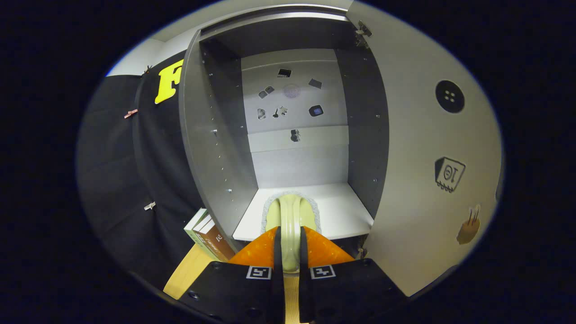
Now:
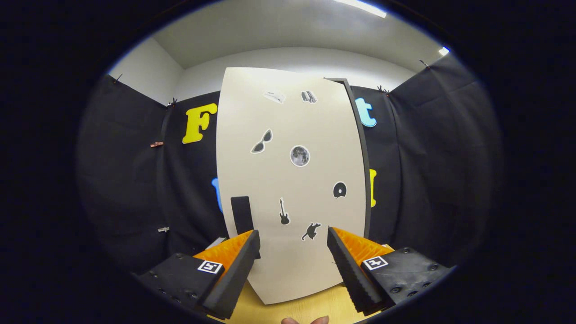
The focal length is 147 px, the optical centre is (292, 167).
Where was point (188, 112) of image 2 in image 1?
[161, 72]
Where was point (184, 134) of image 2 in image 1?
[157, 94]
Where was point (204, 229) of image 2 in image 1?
[189, 196]
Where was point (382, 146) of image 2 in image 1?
hidden
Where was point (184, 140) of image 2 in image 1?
[157, 100]
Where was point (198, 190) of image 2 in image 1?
[175, 151]
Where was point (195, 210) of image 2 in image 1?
[176, 176]
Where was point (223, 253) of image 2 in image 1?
on the gripper
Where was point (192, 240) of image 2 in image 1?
[180, 211]
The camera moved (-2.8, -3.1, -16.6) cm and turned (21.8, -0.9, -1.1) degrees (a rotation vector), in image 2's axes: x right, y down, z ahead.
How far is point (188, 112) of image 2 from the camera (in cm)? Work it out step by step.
Same point in image 1: (161, 72)
Lens distortion: too large to triangulate
Depth by eye ≈ 77.6 cm
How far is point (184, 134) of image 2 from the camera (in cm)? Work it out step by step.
Same point in image 1: (157, 94)
Lens distortion: too large to triangulate
Depth by eye ≈ 76.8 cm
